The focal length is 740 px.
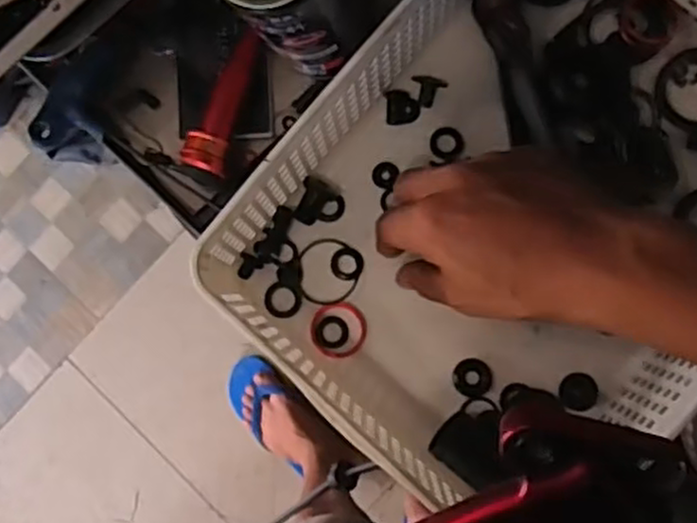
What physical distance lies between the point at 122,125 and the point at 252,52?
0.362 feet

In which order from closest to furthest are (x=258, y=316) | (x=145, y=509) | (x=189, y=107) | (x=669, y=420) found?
(x=669, y=420) < (x=258, y=316) < (x=189, y=107) < (x=145, y=509)

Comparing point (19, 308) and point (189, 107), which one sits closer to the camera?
point (189, 107)

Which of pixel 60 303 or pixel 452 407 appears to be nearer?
pixel 452 407

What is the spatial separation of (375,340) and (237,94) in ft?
0.60

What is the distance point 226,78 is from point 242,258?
0.390ft

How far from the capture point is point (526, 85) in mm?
452

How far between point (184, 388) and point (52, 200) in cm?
45.4

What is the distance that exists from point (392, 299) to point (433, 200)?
11.1cm

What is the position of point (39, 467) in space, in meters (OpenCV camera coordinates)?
(-0.596, 0.396, 1.387)

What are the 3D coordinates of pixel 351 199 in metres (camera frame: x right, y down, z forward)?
(0.001, -0.040, 0.468)

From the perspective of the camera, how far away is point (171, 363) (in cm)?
140.0

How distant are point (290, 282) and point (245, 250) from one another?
0.04 meters

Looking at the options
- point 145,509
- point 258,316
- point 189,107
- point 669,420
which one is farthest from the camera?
point 145,509

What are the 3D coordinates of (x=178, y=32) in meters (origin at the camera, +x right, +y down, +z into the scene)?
(-0.115, -0.155, 0.489)

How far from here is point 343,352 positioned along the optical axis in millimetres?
460

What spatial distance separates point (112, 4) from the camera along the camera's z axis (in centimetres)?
45.3

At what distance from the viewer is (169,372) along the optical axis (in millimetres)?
1400

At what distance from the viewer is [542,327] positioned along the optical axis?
1.493 feet

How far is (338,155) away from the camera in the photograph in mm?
466

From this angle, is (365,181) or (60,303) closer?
(365,181)

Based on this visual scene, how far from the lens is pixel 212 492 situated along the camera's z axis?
1357 millimetres

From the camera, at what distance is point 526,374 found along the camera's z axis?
454mm
